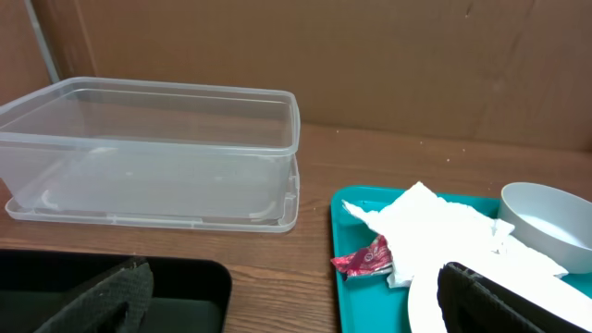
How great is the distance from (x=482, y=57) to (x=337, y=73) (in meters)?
0.259

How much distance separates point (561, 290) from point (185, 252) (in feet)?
1.170

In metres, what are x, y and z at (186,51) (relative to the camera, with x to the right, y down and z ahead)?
(-0.217, -0.226, 0.582)

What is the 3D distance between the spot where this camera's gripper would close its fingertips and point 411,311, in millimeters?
198

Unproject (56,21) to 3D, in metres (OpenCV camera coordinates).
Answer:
(-0.469, -0.284, 0.578)

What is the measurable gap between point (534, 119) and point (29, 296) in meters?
0.791

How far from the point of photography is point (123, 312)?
3.18 inches

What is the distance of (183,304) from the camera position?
253 mm

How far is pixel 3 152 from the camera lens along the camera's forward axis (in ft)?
0.935

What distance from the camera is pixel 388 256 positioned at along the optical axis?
0.286 m

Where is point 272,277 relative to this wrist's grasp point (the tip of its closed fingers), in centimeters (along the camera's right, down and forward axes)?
(-2.3, 7.2, 19.1)

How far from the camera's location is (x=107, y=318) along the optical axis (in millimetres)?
74

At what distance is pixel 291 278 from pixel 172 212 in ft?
0.507

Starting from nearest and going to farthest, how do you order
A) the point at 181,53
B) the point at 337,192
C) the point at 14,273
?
the point at 14,273, the point at 337,192, the point at 181,53

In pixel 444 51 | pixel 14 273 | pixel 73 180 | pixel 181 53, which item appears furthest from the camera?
pixel 181 53

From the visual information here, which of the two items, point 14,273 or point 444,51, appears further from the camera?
point 444,51

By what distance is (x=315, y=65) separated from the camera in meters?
0.567

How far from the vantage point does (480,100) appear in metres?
0.571

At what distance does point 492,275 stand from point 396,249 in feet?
0.311

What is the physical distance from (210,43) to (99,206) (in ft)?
1.215

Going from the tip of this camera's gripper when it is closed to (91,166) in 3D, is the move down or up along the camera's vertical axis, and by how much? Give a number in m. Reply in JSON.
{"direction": "up", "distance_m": 0.034}

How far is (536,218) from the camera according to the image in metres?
0.387

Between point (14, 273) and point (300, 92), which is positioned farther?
point (300, 92)

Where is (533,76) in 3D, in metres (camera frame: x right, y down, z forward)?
(0.429, -0.166, 0.542)

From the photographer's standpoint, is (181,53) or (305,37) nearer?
(305,37)

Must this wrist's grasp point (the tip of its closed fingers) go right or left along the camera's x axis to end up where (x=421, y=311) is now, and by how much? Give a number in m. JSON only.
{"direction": "right", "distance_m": 0.104}

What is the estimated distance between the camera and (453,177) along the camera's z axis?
19.03 inches
